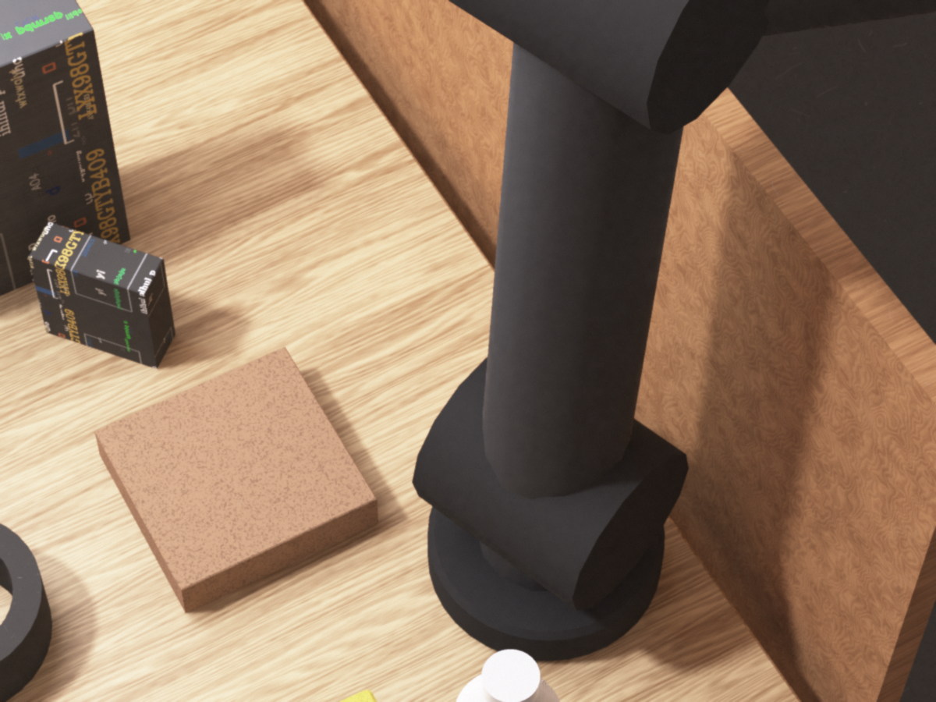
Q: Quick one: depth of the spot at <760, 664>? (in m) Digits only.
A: 1.51
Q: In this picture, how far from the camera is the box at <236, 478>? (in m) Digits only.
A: 1.54
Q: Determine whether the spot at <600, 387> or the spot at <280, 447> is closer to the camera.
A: spot at <600, 387>
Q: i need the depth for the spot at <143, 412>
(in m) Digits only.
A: 1.56
